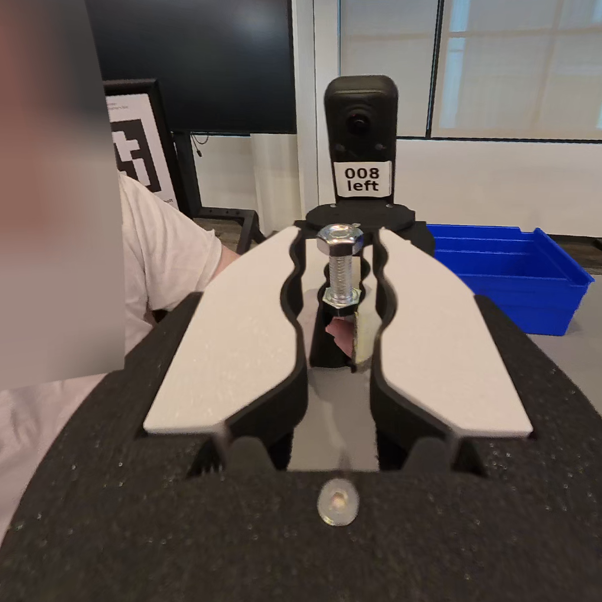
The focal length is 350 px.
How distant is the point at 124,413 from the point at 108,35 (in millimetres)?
2036

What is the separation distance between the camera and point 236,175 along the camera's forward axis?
9.901ft

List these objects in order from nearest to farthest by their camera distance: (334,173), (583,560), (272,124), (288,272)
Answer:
1. (583,560)
2. (288,272)
3. (334,173)
4. (272,124)

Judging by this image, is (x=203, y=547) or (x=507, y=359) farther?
(x=507, y=359)

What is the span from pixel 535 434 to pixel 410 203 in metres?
2.94

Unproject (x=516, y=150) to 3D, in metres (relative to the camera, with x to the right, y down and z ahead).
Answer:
(1.613, -1.127, 2.317)

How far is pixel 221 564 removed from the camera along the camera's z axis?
49 mm

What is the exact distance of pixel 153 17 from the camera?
1.43 metres

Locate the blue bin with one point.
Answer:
[510,275]

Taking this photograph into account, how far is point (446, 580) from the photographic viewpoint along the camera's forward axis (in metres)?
0.04

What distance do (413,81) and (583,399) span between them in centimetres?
294.7

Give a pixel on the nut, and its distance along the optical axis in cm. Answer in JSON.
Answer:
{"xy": [340, 298], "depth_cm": 15.1}

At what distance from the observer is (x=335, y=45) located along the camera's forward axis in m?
2.34

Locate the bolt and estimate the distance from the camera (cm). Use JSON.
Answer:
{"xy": [339, 267], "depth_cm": 14.2}

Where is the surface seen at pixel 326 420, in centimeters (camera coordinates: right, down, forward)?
(3.2, 13.1, 41.3)

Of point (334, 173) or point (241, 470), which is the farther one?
point (334, 173)

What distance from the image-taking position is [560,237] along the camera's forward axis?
2582 millimetres

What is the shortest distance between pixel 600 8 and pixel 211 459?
10.604 ft

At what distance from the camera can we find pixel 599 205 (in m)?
2.34

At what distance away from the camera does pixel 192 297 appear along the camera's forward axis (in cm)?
9.6
